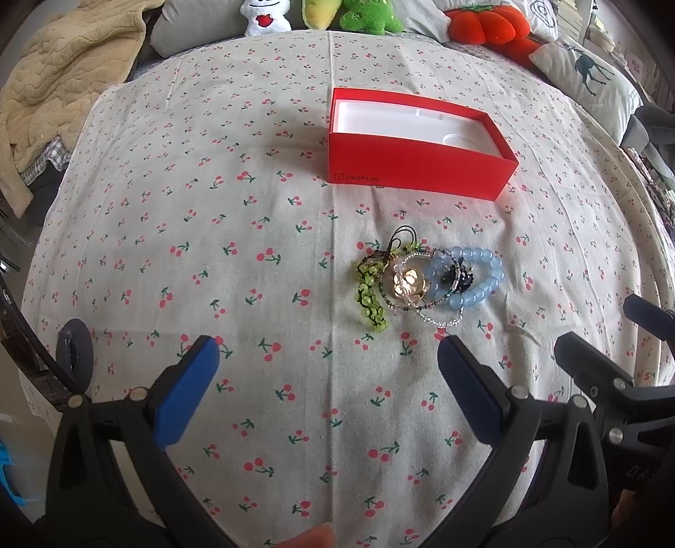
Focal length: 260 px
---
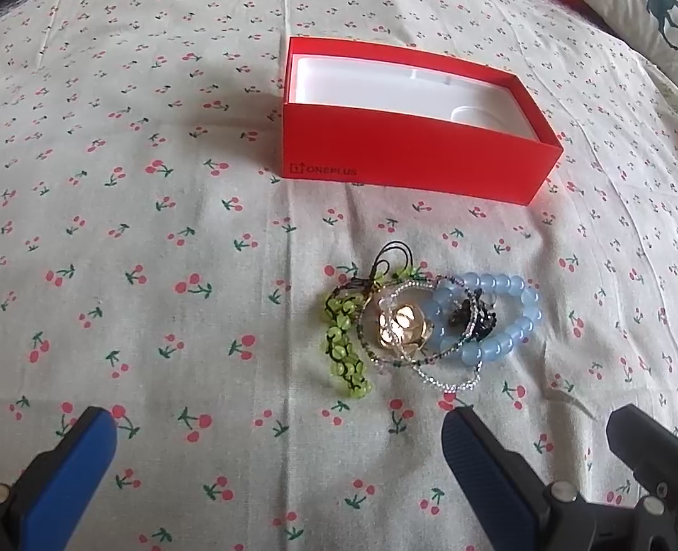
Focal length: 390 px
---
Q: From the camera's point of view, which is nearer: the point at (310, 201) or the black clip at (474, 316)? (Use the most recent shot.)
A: black clip at (474, 316)
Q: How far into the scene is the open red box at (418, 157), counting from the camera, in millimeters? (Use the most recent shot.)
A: 221
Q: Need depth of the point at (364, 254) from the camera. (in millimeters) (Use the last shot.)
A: 212
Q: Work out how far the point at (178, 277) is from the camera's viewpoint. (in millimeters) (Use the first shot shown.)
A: 183
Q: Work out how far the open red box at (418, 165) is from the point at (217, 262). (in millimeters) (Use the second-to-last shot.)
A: 182
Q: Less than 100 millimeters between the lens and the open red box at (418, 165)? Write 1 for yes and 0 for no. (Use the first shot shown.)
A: 0
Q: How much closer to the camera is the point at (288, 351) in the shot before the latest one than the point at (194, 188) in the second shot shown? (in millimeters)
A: 52
